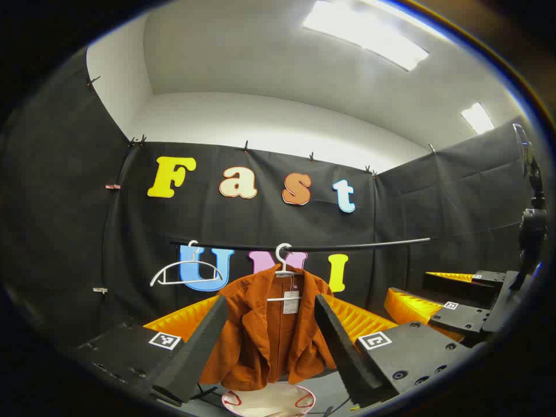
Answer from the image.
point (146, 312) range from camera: 73.4cm
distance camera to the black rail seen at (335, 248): 47.6cm
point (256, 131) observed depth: 169.6cm
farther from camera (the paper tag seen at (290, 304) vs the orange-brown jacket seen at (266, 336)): the paper tag
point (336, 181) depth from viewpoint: 130.7cm
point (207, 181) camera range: 109.6cm
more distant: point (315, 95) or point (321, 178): point (315, 95)
